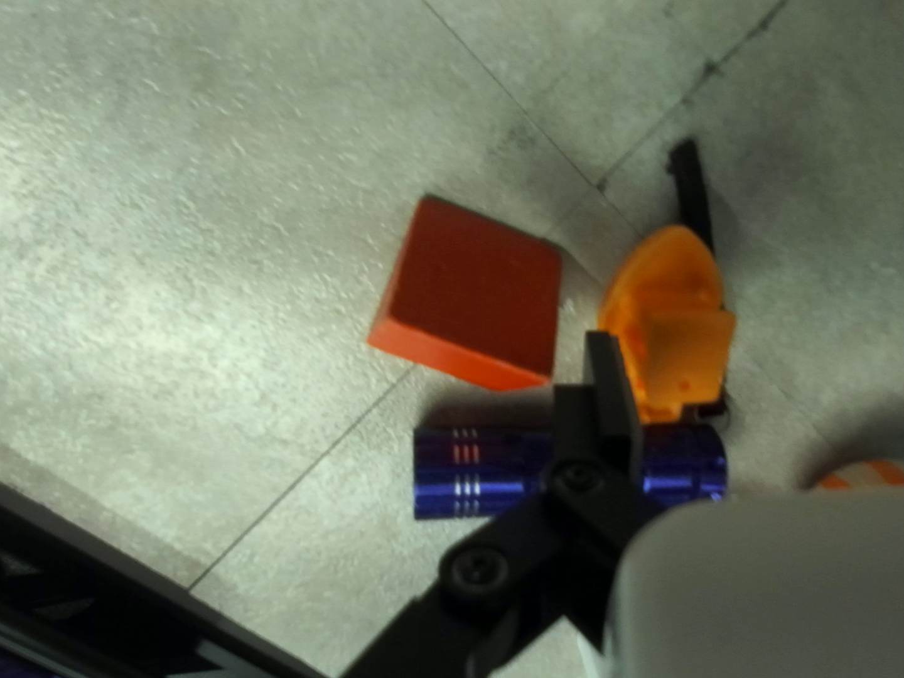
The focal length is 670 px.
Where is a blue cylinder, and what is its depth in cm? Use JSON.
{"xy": [478, 477], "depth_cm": 17.5}
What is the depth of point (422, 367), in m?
0.186
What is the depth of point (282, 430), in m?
0.188
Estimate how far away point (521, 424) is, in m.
0.198
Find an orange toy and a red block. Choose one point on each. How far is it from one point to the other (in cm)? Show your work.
Orange toy: pixel (672, 334), depth ≈ 15.1 cm
Red block: pixel (465, 289), depth ≈ 15.5 cm
Gap across the image ≈ 4.8 cm
Depth gap = 15.5 - 15.1 = 0.4 cm
Straight-line distance = sqrt(gap across the image^2 + depth gap^2) = sqrt(4.8^2 + 0.4^2) = 4.8 cm
